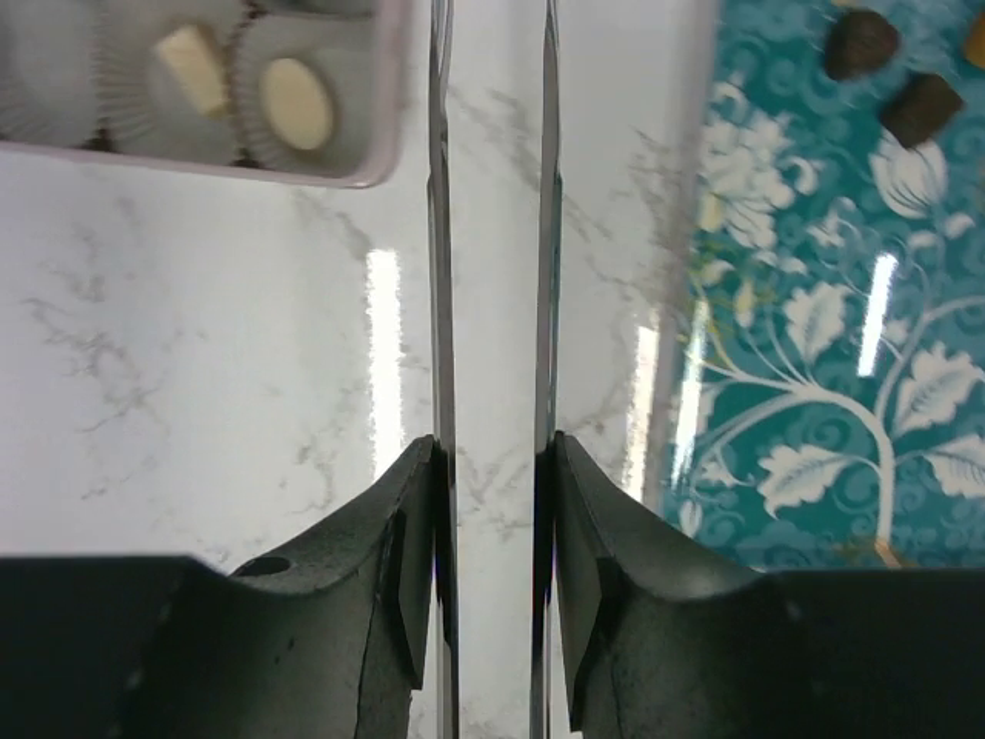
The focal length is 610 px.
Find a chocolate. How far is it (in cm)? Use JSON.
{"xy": [918, 114], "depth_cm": 28.2}
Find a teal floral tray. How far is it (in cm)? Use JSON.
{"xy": [828, 447], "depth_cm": 34.4}
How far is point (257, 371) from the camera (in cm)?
32.5
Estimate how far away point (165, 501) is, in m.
0.344
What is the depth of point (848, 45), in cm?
27.4
